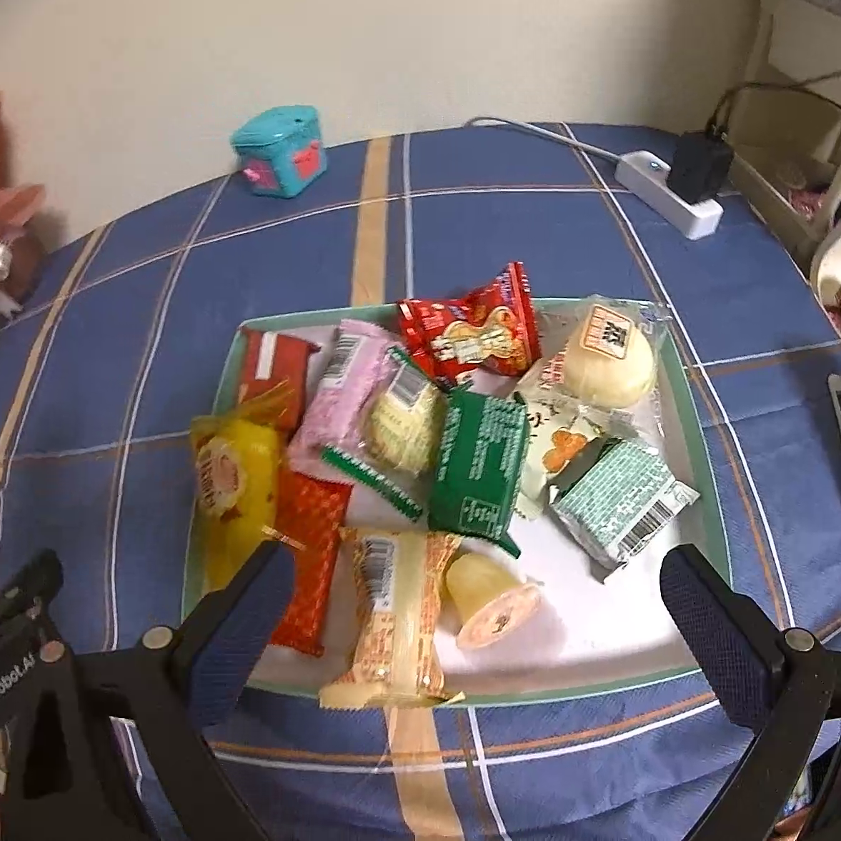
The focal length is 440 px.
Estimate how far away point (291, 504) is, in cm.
23.0
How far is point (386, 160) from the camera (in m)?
0.423
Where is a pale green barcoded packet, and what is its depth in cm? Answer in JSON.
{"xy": [624, 499], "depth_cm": 21.3}
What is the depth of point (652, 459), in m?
0.221
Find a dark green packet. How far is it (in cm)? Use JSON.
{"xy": [479, 463], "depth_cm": 21.1}
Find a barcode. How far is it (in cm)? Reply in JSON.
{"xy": [380, 574], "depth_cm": 18.6}
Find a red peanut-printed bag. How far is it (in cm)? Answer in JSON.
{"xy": [471, 334], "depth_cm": 24.2}
